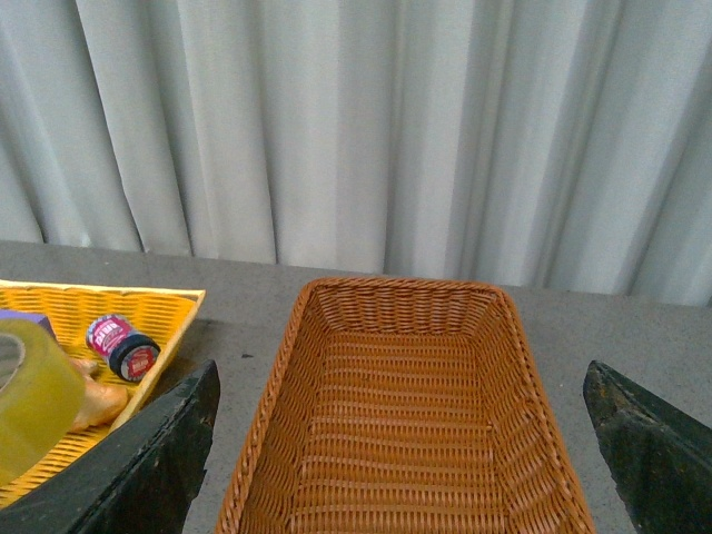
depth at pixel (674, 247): 0.62 metres
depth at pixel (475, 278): 0.71 metres
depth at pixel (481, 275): 0.70 metres
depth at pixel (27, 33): 0.55 metres
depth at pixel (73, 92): 0.59 metres
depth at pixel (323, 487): 0.36 metres
